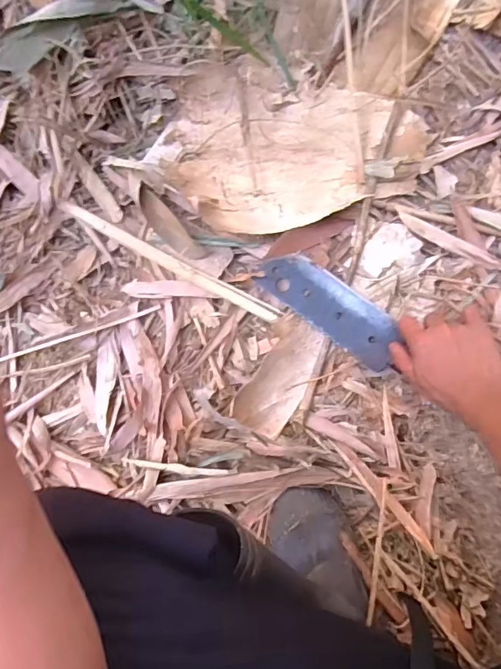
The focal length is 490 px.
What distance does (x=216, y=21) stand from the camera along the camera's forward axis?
70.7 cm

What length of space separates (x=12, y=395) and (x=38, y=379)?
44 mm

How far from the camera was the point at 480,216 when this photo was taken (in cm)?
62.7

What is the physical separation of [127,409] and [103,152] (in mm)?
404

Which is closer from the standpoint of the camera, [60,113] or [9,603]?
[9,603]

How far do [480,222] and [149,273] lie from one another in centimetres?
46.1

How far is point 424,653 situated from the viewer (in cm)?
40.4

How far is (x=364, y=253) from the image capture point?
26.12 inches

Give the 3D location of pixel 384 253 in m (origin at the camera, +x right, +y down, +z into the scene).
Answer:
(0.178, -0.108, 0.654)

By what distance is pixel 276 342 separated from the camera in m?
0.657

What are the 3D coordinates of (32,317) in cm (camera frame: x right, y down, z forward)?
(-33.8, -2.6, 76.2)

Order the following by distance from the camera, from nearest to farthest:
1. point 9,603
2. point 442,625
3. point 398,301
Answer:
point 9,603 < point 442,625 < point 398,301

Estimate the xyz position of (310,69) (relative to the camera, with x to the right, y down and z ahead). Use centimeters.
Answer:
(8.8, -38.6, 71.7)

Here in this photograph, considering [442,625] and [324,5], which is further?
[324,5]

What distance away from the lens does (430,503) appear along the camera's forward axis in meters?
0.565

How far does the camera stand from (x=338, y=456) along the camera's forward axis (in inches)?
24.25

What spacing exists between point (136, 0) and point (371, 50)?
1.142 ft

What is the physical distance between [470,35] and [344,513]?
67.5cm

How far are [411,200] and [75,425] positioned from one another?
0.578 metres

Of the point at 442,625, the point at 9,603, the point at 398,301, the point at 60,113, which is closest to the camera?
the point at 9,603

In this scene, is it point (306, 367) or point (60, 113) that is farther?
point (60, 113)

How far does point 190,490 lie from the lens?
649 mm

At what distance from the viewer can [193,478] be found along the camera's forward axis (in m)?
0.648
